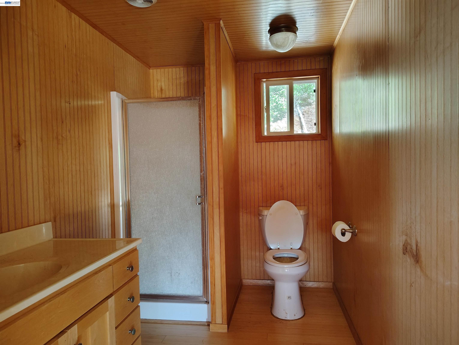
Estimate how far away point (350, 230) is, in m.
2.20
